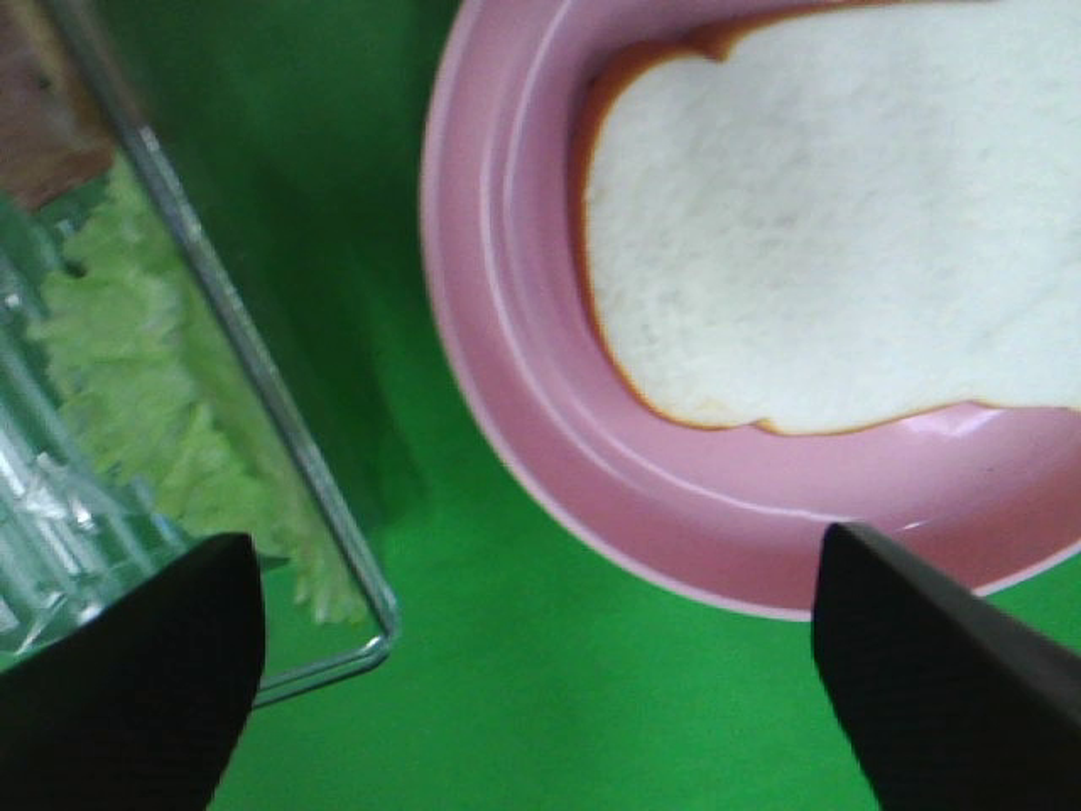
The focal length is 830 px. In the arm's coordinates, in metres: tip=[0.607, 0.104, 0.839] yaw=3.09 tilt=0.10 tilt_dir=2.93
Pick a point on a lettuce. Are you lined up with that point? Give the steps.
Lettuce: at (159, 401)
Spot straight below the gripper: (499, 376)
Error right in the image ≈ -0.085 m
Error up in the image ≈ -0.015 m
Image right, in the arm's axes = (cos(yaw), sin(yaw)) = (cos(3.09), sin(3.09)) = (-0.999, 0.052)
Image up, in the arm's axes = (-sin(yaw), cos(yaw)) = (-0.052, -0.999)
Move = error right × image right + error up × image up = -0.085 × (-0.999, 0.052) + (-0.015) × (-0.052, -0.999) = (0.086, 0.011) m
New position = tip + move = (0.607, 0.104) + (0.086, 0.011) = (0.693, 0.115) m
Distance to move = √(0.086² + 0.011²) = 0.087 m
Lined up (within 0.02 m)? 0.087 ≥ 0.02, so no
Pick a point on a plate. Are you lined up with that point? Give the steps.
Plate: at (718, 516)
Spot straight below the gripper: (499, 376)
Error right in the image ≈ 0.060 m
Error up in the image ≈ -0.045 m
Image right, in the arm's axes = (cos(yaw), sin(yaw)) = (cos(3.09), sin(3.09)) = (-0.999, 0.052)
Image up, in the arm's axes = (-sin(yaw), cos(yaw)) = (-0.052, -0.999)
Move = error right × image right + error up × image up = 0.060 × (-0.999, 0.052) + (-0.045) × (-0.052, -0.999) = (-0.058, 0.048) m
New position = tip + move = (0.607, 0.104) + (-0.058, 0.048) = (0.549, 0.152) m
Distance to move = √((-0.058)² + 0.048²) = 0.075 m
Lined up (within 0.02 m)? 0.075 ≥ 0.02, so no
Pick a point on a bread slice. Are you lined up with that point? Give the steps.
Bread slice: at (828, 203)
Spot straight below the gripper: (499, 376)
Error right in the image ≈ 0.072 m
Error up in the image ≈ 0.042 m
Image right, in the arm's axes = (cos(yaw), sin(yaw)) = (cos(3.09), sin(3.09)) = (-0.999, 0.052)
Image up, in the arm's axes = (-sin(yaw), cos(yaw)) = (-0.052, -0.999)
Move = error right × image right + error up × image up = 0.072 × (-0.999, 0.052) + 0.042 × (-0.052, -0.999) = (-0.074, -0.038) m
New position = tip + move = (0.607, 0.104) + (-0.074, -0.038) = (0.533, 0.066) m
Distance to move = √((-0.074)² + (-0.038)²) = 0.083 m
Lined up (within 0.02 m)? 0.083 ≥ 0.02, so no
